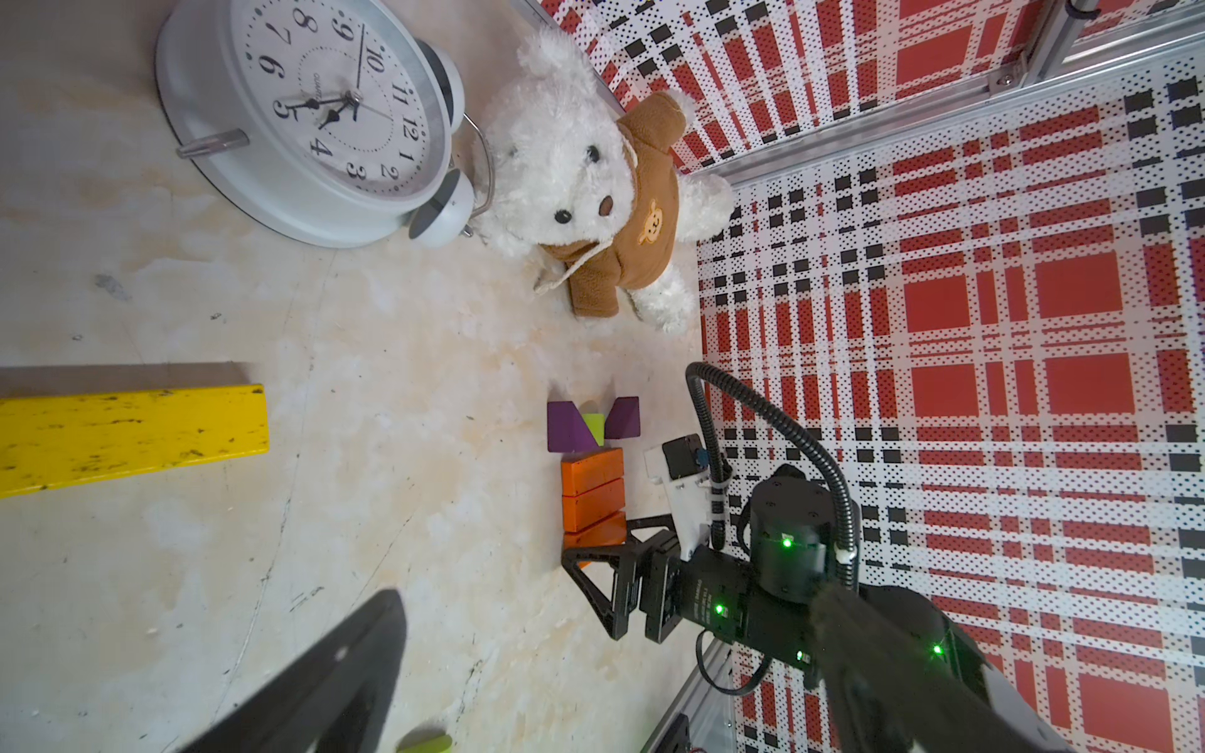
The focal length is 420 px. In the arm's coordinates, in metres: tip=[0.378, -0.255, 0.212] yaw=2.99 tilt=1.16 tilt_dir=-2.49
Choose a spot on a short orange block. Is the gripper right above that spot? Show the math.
Short orange block: pixel (592, 472)
Where the gripper would land: (253, 550)
Offset right in the image ≈ 0.252 m
Offset up in the image ≈ 0.039 m
Image right, in the arm's axes = (cos(yaw), sin(yaw)) = (cos(2.99), sin(2.99)) = (-0.989, 0.151)
Image up, in the arm's axes = (-sin(yaw), cos(yaw)) = (-0.151, -0.989)
Move = offset right × image right + offset up × image up = 0.252 × (-0.989, 0.151) + 0.039 × (-0.151, -0.989) = (-0.255, -0.001) m
New position = tip + move = (0.378, -0.255) + (-0.255, -0.001) = (0.123, -0.256) m
Length of the move = √((-0.255)² + (-0.001)²) = 0.255 m
Lined up (within 0.02 m)? 0.255 ≥ 0.02, so no
